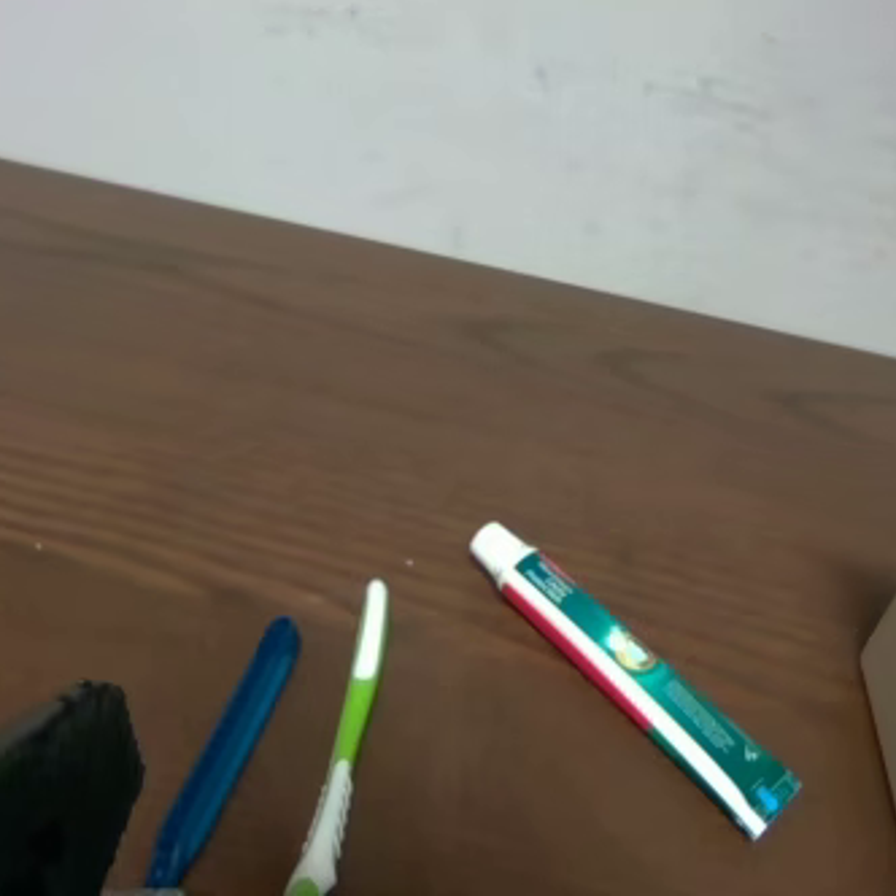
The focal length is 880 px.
If the camera turned toward the toothpaste tube and badly overshot, from which edge of the view would the toothpaste tube leave, right or left? Answer: Left.
If the toothpaste tube shifted slightly left in the frame, would the horizontal distance between the toothpaste tube and the white cap at (497,546) shrink? Answer: Yes.
